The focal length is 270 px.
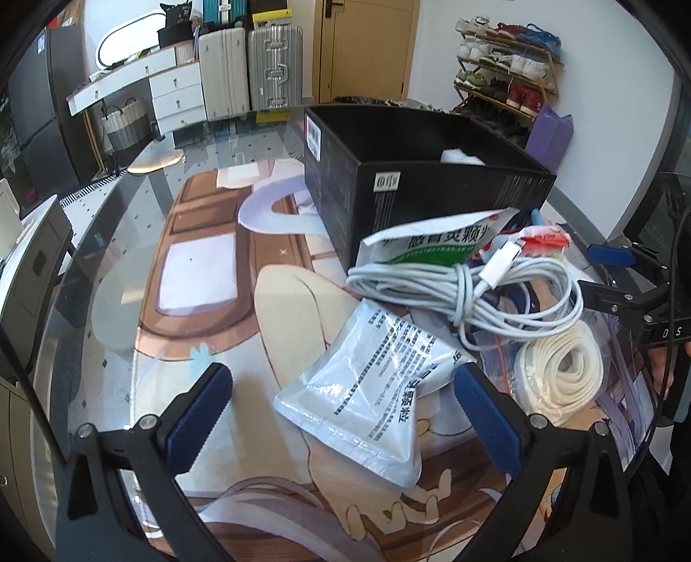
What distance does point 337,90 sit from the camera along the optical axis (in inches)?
73.82

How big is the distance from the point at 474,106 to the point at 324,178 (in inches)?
72.43

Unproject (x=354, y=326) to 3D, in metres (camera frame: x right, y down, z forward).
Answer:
(0.005, 0.019, 0.132)

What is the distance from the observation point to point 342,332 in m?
0.129

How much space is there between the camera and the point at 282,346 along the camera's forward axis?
0.428 ft

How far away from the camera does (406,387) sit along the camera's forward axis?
0.359 ft

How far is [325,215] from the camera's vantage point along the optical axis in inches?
6.95

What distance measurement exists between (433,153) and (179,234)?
246mm

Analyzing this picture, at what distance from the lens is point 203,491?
0.079 m

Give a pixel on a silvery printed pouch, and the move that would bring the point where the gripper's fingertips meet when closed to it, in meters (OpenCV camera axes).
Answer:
(367, 402), offset (0.011, 0.016, -0.021)

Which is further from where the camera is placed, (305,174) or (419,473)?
(305,174)

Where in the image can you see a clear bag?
[562, 368]

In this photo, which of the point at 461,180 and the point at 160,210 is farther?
the point at 160,210

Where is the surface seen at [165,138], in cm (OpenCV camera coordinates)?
(-33.4, -27.9, 35.4)

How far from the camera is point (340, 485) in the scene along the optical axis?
0.296 feet

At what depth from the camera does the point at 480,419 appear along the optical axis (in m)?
0.081

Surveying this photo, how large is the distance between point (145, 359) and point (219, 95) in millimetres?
1795

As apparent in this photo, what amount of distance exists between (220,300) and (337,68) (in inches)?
95.86

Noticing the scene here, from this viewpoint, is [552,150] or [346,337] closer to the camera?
[346,337]

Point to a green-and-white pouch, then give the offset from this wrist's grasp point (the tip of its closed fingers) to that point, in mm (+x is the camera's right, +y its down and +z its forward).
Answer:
[436, 242], offset (44, -56, -13)

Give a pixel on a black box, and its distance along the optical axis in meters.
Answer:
(415, 182), 0.119 meters
